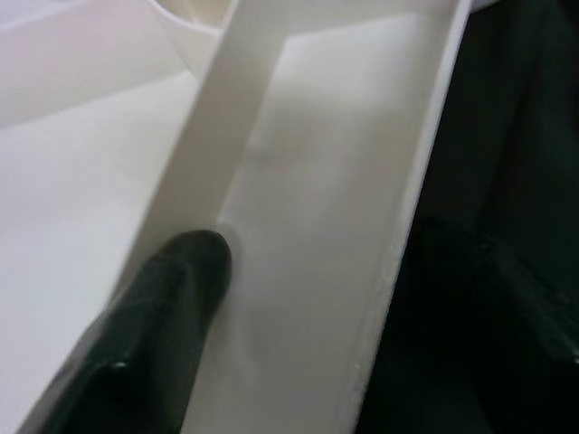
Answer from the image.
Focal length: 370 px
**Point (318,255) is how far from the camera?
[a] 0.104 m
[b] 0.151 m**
[a] 0.104 m

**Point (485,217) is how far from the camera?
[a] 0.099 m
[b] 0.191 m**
[a] 0.099 m

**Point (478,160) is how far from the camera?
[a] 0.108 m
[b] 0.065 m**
[a] 0.108 m

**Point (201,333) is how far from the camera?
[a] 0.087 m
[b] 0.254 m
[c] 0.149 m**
[a] 0.087 m

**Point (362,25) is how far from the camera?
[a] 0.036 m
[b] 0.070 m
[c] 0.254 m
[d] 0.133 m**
[d] 0.133 m

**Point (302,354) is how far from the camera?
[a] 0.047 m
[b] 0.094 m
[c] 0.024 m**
[b] 0.094 m

